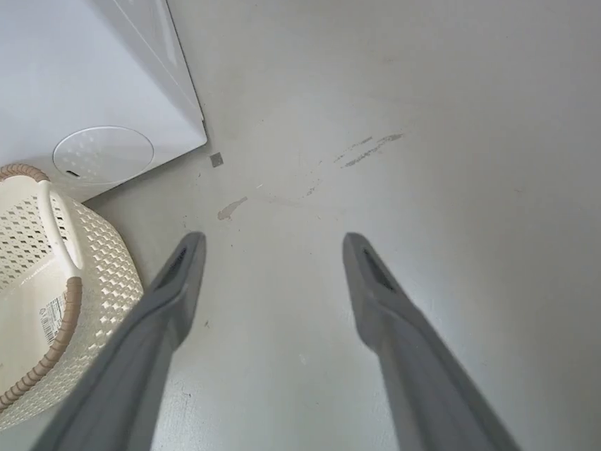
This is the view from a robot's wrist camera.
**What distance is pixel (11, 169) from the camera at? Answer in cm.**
approximately 32.7 centimetres

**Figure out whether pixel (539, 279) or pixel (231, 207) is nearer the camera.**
pixel (539, 279)

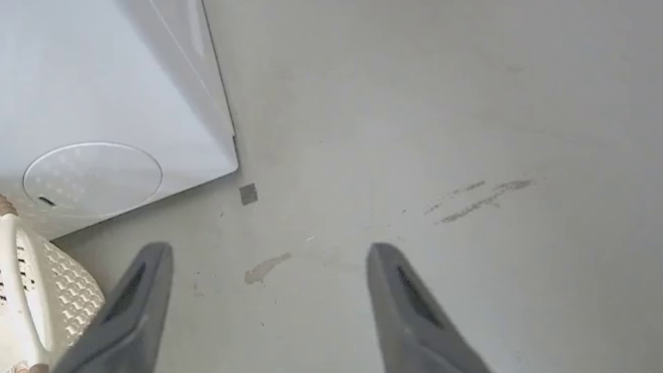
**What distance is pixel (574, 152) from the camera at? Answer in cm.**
approximately 43.2 centimetres

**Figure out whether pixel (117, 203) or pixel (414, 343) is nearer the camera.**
pixel (414, 343)

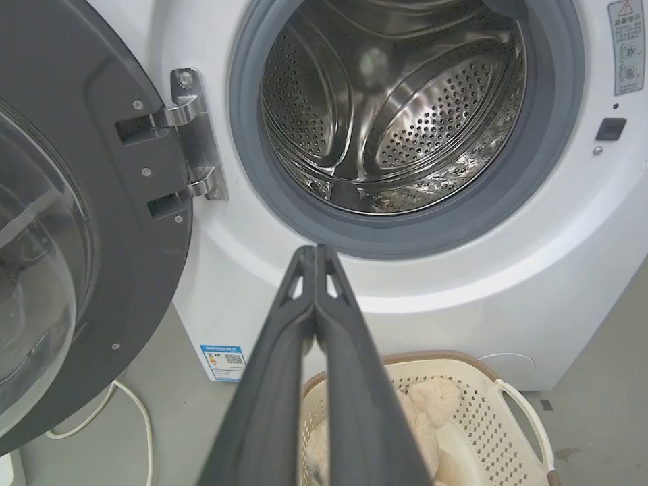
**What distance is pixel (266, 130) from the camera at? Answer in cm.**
approximately 35.5 centimetres

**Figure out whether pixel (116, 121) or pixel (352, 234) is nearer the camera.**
pixel (116, 121)

